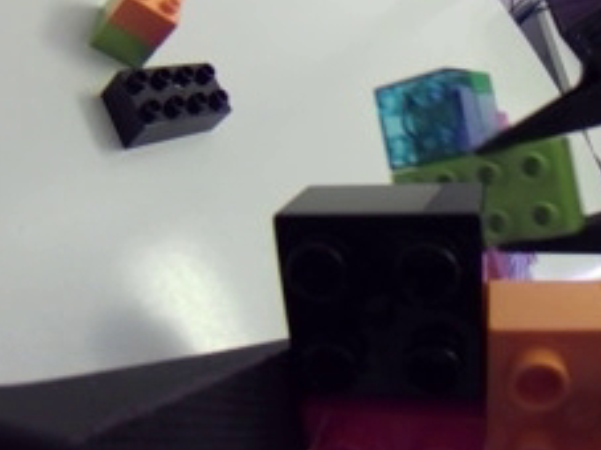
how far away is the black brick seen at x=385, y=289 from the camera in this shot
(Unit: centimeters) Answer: 9.4 cm
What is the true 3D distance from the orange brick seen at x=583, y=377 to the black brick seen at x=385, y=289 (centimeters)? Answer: 3.5 cm
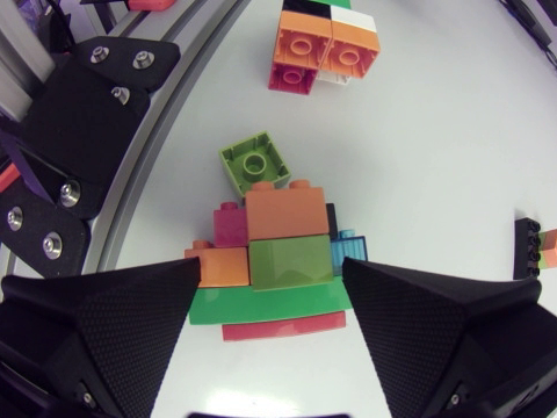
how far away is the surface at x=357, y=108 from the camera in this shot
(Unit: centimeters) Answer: 19.2 cm
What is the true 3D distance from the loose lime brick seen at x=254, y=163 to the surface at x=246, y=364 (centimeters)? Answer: 12.4 cm
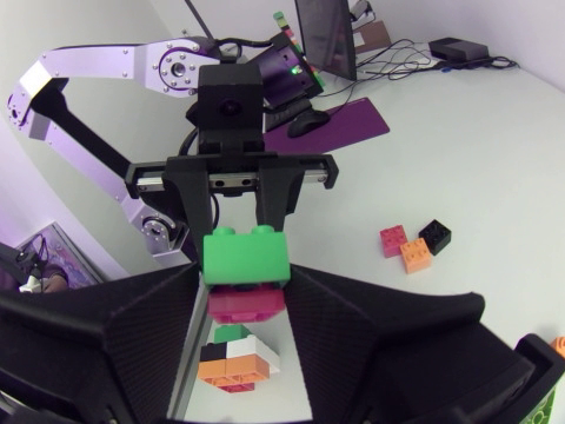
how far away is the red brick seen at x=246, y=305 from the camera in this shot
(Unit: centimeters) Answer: 10.2 cm
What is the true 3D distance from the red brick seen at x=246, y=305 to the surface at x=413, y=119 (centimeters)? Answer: 56.8 cm
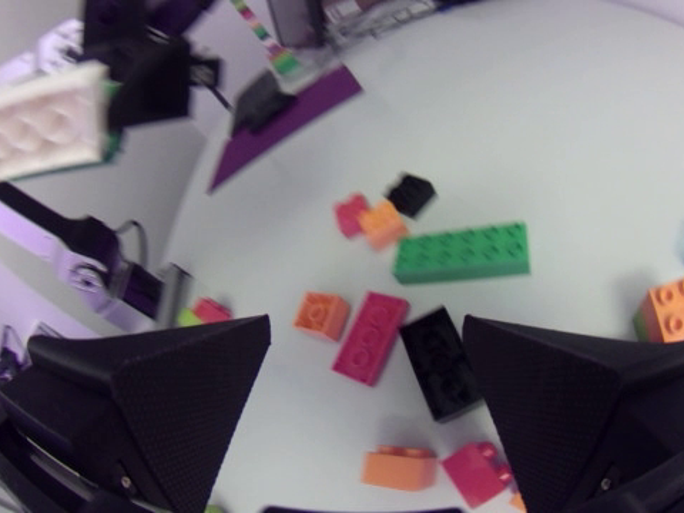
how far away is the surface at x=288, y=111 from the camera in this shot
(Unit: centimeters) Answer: 62.5 cm
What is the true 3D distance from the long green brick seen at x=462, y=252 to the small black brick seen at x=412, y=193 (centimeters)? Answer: 8.1 cm
